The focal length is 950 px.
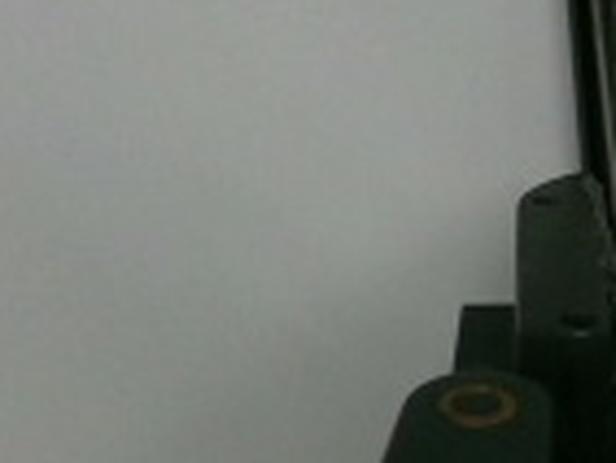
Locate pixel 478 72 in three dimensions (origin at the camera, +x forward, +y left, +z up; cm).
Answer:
(11.8, -2.1, 2.0)

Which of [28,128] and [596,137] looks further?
[28,128]

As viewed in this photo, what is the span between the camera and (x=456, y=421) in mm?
68

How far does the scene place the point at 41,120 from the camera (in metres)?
0.129

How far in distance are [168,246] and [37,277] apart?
0.052ft

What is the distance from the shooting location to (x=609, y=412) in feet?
0.234

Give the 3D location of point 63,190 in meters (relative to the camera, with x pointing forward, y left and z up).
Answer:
(0.126, 0.029, 0.005)

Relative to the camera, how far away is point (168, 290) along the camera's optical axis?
0.120m

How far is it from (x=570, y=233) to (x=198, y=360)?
0.051 m

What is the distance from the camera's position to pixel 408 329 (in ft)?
0.369

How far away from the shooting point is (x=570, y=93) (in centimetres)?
11.3

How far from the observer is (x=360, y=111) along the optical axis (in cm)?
12.0

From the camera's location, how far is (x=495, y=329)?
0.273 feet

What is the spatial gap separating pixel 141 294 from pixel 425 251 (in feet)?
0.111

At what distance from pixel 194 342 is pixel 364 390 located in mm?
21

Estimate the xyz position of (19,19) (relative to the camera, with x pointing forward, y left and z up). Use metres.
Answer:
(0.133, 0.036, 0.027)

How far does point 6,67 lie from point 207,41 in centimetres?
2.5

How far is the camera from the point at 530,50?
117mm
